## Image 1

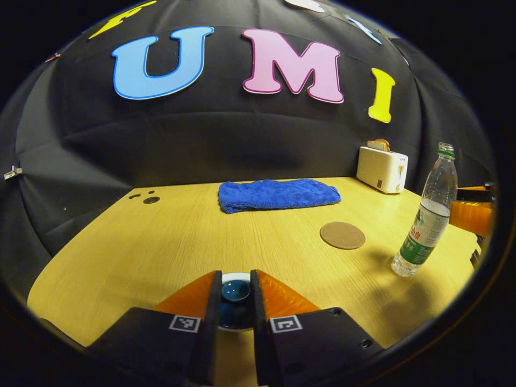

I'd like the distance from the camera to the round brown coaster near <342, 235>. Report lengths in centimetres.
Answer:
It's about 30cm away.
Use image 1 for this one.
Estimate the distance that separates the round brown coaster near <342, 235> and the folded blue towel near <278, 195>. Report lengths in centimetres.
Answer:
It comes to 22cm.
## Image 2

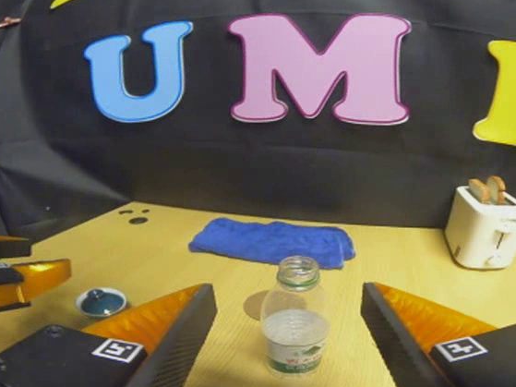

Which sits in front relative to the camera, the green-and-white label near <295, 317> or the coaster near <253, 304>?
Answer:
That would be the green-and-white label.
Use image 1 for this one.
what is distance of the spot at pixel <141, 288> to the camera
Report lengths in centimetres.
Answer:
About 16cm from the camera.
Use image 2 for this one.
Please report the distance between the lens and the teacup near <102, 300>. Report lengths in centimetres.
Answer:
It's 44cm away.
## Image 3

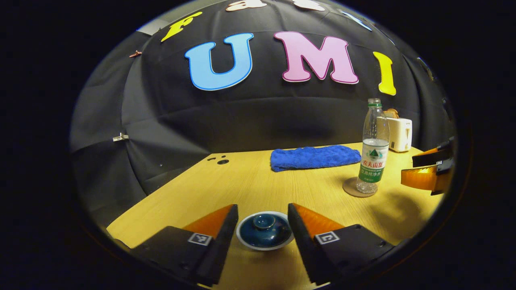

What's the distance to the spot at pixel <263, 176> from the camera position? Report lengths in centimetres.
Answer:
About 38cm.
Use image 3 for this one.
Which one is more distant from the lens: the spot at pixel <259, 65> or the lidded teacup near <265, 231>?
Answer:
That's the spot at pixel <259, 65>.
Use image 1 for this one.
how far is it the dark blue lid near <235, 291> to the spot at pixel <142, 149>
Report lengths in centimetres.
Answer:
Somewhere around 54cm.
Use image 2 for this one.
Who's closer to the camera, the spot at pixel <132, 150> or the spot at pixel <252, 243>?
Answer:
It looks like the spot at pixel <252, 243> is nearer.
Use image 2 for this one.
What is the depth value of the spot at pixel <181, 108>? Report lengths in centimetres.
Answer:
The spot at pixel <181, 108> sits about 72cm away.
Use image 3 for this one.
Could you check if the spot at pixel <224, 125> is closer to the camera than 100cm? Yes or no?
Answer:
Yes
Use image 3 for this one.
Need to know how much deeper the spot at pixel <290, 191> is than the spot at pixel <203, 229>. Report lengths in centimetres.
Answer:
The spot at pixel <290, 191> is 21cm farther back.
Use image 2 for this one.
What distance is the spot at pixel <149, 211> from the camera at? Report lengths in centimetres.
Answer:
Around 86cm.
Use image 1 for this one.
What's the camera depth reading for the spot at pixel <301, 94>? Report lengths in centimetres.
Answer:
The depth is 46cm.
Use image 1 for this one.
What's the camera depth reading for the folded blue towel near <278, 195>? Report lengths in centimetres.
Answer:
I'd say 46cm.
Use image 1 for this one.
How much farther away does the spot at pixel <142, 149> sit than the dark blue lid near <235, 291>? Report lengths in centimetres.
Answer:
32cm more distance.
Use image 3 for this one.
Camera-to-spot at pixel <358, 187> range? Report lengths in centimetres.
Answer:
I'd estimate 22cm.
